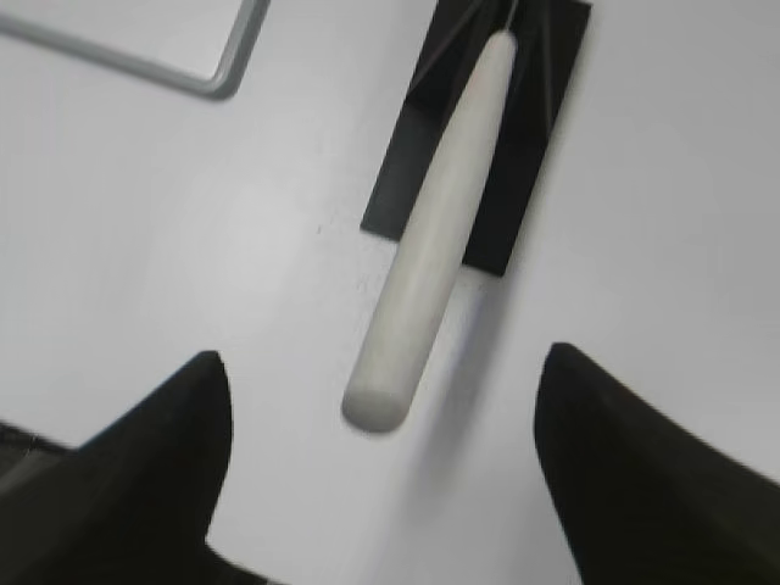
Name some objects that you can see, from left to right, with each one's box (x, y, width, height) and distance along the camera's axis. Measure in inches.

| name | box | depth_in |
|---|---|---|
| white handled utensil | [342, 30, 175, 403] | 6.2 |
| black plastic holder | [361, 0, 230, 275] | 12.2 |

